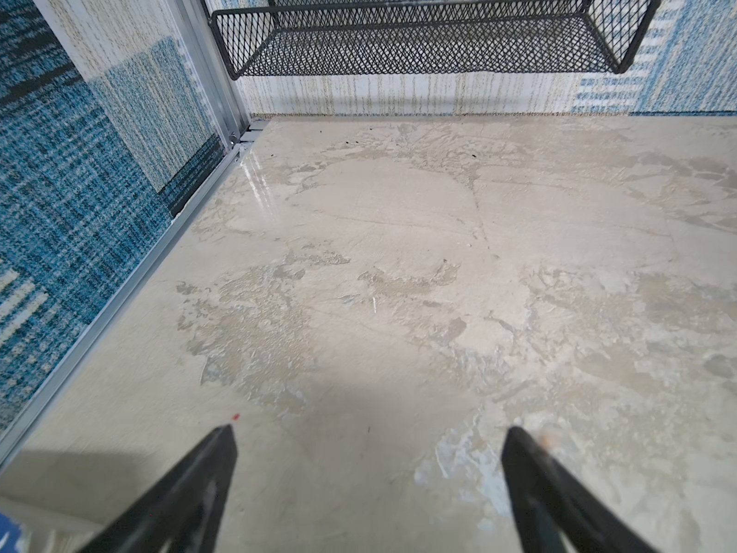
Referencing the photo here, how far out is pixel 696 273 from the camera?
211 mm

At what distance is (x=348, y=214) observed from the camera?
10.98 inches

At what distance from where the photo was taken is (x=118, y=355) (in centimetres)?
21.0

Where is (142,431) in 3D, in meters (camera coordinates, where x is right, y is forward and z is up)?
(-0.129, 0.179, -0.082)

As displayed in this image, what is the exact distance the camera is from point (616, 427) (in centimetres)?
16.0

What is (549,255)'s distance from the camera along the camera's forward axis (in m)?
0.232

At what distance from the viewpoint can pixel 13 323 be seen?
232mm

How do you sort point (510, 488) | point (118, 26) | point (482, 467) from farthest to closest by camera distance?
1. point (118, 26)
2. point (482, 467)
3. point (510, 488)

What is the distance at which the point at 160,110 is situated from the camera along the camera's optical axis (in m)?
0.337

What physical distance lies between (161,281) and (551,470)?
0.897ft

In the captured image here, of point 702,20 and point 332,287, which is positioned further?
point 702,20

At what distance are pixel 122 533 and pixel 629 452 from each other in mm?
200

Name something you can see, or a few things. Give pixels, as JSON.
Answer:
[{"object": "black mesh shelf", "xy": [421, 42]}]

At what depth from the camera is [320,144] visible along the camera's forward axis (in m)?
0.359

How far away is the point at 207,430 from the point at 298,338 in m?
0.069

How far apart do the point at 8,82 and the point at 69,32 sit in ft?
0.216

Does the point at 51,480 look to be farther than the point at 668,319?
No

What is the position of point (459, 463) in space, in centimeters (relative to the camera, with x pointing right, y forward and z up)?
(4.5, 15.7, -8.7)
